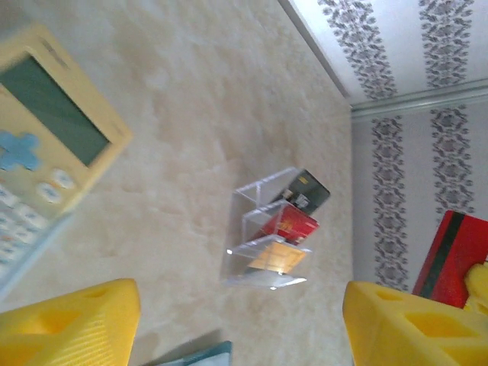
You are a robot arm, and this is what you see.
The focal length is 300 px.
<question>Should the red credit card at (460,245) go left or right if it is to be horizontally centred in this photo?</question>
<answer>left</answer>
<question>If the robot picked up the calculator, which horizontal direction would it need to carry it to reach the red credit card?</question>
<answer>right</answer>
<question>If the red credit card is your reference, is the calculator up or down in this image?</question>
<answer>up</answer>
